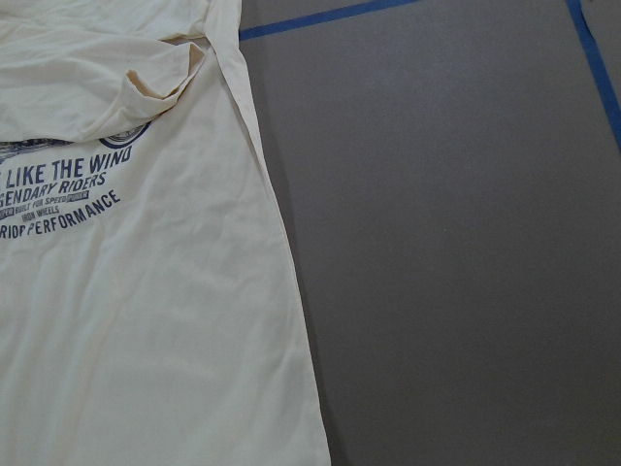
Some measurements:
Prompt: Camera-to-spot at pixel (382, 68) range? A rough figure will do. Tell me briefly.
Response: Maybe 34 centimetres.

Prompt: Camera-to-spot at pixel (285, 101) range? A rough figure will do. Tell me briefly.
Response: Maybe 35 centimetres.

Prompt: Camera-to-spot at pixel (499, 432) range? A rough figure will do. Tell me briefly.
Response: Maybe 26 centimetres.

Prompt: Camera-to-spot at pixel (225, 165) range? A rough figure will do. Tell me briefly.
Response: Maybe 34 centimetres.

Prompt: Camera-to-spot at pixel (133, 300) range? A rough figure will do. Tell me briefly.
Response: Maybe 32 centimetres.

